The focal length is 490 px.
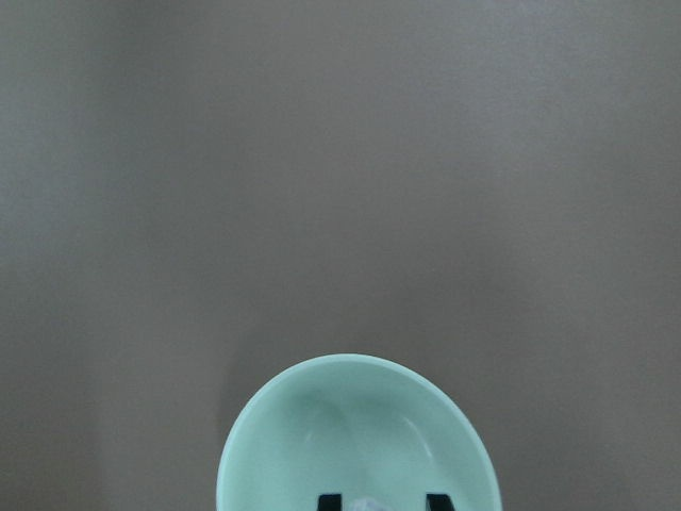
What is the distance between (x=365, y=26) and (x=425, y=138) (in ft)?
0.29

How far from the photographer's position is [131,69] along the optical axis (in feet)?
1.18

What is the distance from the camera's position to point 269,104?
330 millimetres

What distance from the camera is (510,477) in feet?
0.87

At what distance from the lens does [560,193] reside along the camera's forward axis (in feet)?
0.93

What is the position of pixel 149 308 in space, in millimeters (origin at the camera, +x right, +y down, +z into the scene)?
(-128, 36, 327)

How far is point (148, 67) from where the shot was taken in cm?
35.6

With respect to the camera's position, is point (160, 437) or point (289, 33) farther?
point (289, 33)

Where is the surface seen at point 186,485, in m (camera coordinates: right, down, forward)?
(-0.096, 0.143, 0.303)

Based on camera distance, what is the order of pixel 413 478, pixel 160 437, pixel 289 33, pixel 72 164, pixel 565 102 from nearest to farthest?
pixel 413 478
pixel 565 102
pixel 160 437
pixel 289 33
pixel 72 164

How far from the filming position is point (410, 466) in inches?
10.51

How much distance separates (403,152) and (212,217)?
13.2 cm

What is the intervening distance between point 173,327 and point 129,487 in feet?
0.34

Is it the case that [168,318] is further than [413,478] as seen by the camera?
Yes

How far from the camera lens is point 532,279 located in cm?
27.9

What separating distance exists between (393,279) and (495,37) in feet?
0.53

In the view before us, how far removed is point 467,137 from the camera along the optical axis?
0.980 feet

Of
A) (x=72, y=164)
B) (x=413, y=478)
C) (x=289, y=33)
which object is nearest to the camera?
(x=413, y=478)

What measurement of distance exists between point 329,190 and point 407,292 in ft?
0.27

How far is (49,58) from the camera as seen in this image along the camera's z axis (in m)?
0.38

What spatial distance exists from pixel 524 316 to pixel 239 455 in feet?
0.57

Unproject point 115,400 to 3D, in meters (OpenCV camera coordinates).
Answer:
(-0.149, 0.096, 0.323)

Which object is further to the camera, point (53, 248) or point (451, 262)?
point (53, 248)
